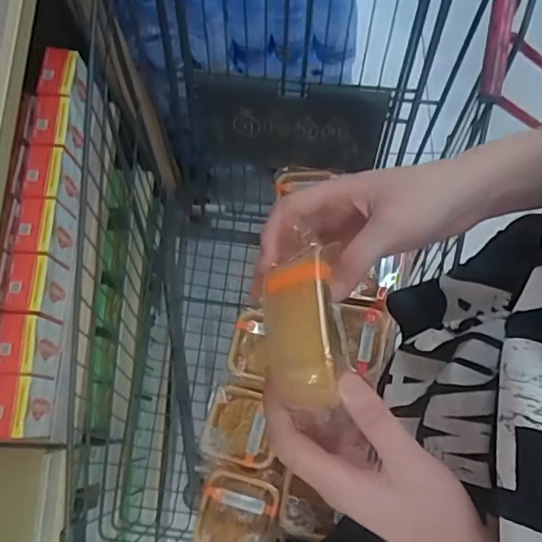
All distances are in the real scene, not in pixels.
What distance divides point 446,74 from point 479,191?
432 millimetres

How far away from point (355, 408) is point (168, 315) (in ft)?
2.244

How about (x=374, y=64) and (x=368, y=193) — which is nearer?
(x=368, y=193)

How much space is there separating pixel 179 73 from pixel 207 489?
527mm

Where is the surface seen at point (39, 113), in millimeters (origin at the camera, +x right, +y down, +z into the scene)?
(-275, -188, 665)

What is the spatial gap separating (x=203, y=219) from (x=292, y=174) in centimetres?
22.0

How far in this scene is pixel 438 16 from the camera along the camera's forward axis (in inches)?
25.07

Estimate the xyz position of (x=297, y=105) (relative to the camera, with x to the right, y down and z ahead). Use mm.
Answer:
(36, -221, 742)

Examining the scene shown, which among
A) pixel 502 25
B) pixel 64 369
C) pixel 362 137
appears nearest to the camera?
pixel 502 25

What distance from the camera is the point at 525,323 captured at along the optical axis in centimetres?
29.8

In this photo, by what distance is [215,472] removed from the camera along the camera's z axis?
684mm

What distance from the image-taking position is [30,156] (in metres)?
0.649

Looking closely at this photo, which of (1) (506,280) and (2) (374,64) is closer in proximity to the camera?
(1) (506,280)

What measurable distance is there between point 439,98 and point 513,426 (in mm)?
555

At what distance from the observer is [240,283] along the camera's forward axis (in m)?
0.959

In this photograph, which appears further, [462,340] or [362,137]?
[362,137]

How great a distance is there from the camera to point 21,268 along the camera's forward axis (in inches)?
24.27

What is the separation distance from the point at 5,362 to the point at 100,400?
222 millimetres

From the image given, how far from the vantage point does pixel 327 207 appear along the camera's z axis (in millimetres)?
343

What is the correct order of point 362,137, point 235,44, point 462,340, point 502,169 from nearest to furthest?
point 502,169 → point 462,340 → point 362,137 → point 235,44

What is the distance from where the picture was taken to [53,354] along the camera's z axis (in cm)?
64.6

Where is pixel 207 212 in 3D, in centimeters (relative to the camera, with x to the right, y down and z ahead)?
(-11.2, -10.3, 98.0)

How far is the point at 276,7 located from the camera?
805mm
